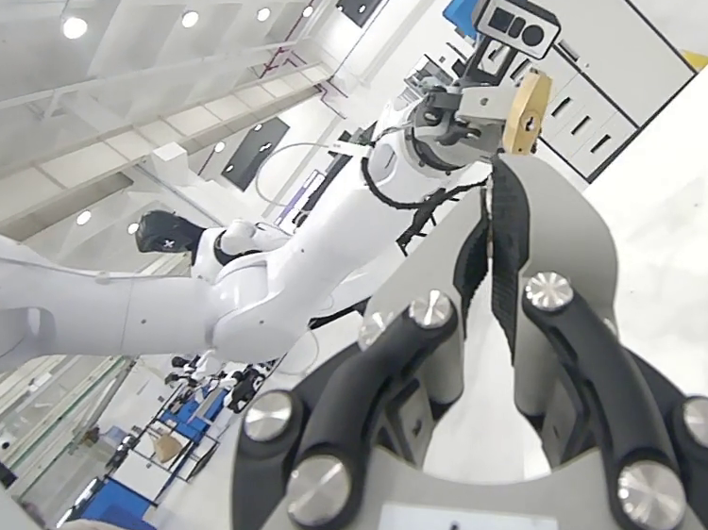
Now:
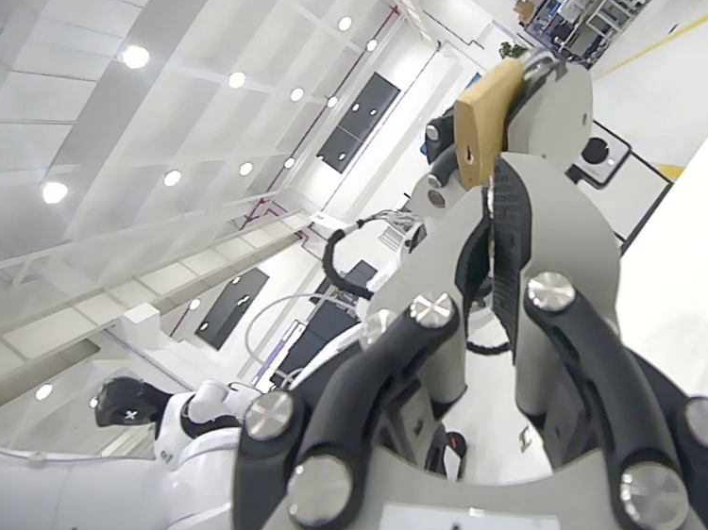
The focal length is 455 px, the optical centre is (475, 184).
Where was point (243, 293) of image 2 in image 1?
[265, 140]
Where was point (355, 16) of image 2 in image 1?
out of view
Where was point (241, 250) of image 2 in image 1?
[261, 98]
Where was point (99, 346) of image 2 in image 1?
[132, 179]
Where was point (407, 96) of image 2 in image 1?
out of view
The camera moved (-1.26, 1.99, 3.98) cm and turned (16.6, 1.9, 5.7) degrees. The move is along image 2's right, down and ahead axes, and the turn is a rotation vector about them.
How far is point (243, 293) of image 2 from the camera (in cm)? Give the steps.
In image 1: (265, 140)
Lens distortion: too large to triangulate
Estimated depth ≈ 627.7 cm
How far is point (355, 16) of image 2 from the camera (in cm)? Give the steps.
In image 1: out of view, so can't triangulate
Estimated depth ≈ 613.9 cm
